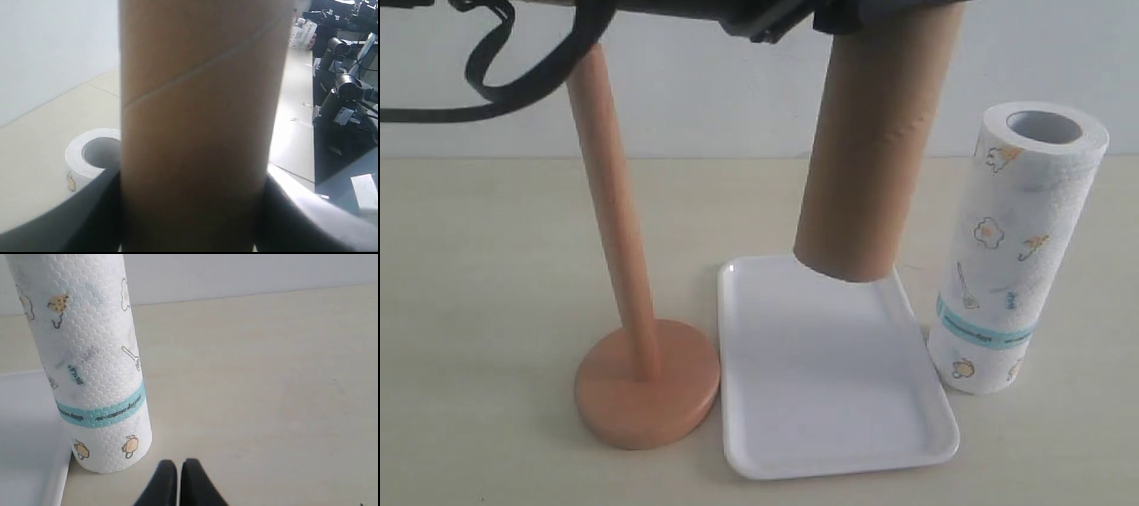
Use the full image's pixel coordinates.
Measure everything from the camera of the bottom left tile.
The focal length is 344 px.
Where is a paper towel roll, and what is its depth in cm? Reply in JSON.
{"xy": [88, 357], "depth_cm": 26.3}
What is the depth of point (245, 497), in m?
0.30
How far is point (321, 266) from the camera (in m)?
0.62
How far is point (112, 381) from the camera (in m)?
0.28
